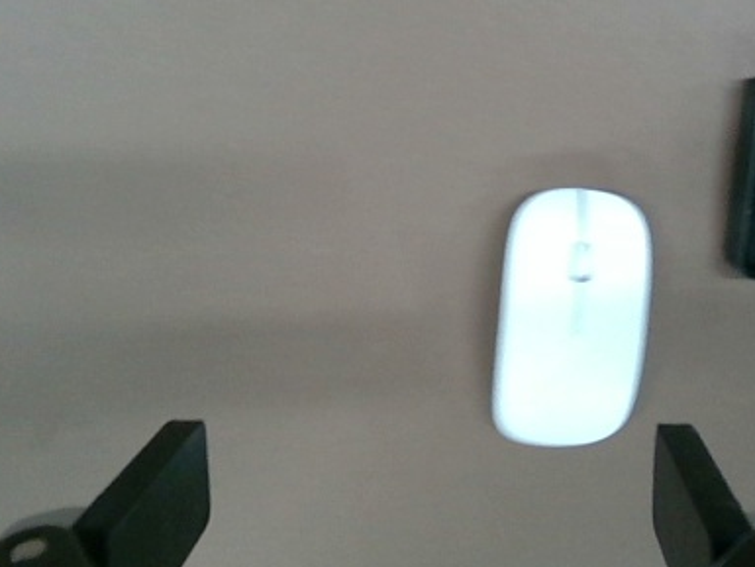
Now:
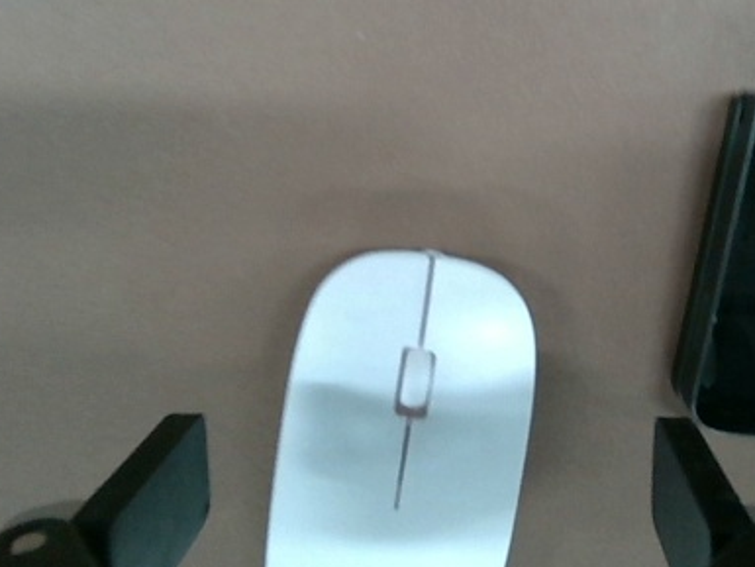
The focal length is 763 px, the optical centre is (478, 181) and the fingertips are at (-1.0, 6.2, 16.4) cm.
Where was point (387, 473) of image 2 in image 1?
[567, 318]
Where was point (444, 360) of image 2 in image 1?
[595, 248]
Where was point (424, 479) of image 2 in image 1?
[588, 321]
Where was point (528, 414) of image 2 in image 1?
[646, 280]
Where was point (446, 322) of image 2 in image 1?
[593, 227]
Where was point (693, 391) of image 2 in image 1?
[738, 258]
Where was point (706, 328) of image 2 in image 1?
[743, 219]
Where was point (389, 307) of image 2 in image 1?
[559, 220]
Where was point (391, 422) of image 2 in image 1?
[567, 287]
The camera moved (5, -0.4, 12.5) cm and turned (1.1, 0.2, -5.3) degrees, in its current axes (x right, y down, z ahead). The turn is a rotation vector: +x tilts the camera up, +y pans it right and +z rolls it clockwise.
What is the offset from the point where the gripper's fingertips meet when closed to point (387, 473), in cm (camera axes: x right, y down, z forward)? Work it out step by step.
Match in image 1: (567, 318)
Lens distortion: small
Corrected for the turn = (567, 318) rotated by (-1.1, -0.2, 5.3) degrees = (551, 341)
Parallax in x = 551 − 387 = 164 px
Pixels from centre = 551 − 478 = 73 px
Depth = (focal length × move right − pixels from centre × move ahead) ÷ parallax = (763 × 5 − 73 × 12.5) ÷ 164 = (3815 − 912.5) ÷ 164 = 2902.5 ÷ 164 = 17.7 cm
Right of the camera = (x − centre x) × depth ÷ focal length = (387 − 478) × 17.7 ÷ 763 = -2.1 cm
Down from the camera = (y − centre y) × depth ÷ focal length = (473 − 181) × 17.7 ÷ 763 = 6.8 cm
Offset = (right, down, depth) − fingertips = (-2.1, 6.8, 17.7) − (-1.0, 6.2, 16.4) = (-1.1, 0.6, 1.3) cm
Would the fingertips close on that exact spot? maybe
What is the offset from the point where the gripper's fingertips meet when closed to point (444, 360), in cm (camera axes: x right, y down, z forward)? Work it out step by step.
Match in image 1: (595, 248)
Lens distortion: small
Corrected for the turn = (595, 248) rotated by (-1.1, -0.2, 5.3) degrees = (585, 273)
Parallax in x = 585 − 444 = 141 px
Pixels from centre = 585 − 478 = 107 px
Depth = (focal length × move right − pixels from centre × move ahead) ÷ parallax = (763 × 5 − 107 × 12.5) ÷ 141 = (3815 − 1337.5) ÷ 141 = 2477.5 ÷ 141 = 17.6 cm
Right of the camera = (x − centre x) × depth ÷ focal length = (444 − 478) × 17.6 ÷ 763 = -0.8 cm
Down from the camera = (y − centre y) × depth ÷ focal length = (360 − 181) × 17.6 ÷ 763 = 4.1 cm
Offset = (right, down, depth) − fingertips = (-0.8, 4.1, 17.6) − (-1.0, 6.2, 16.4) = (0.2, -2.1, 1.2) cm
Would the fingertips close on that exact spot? no
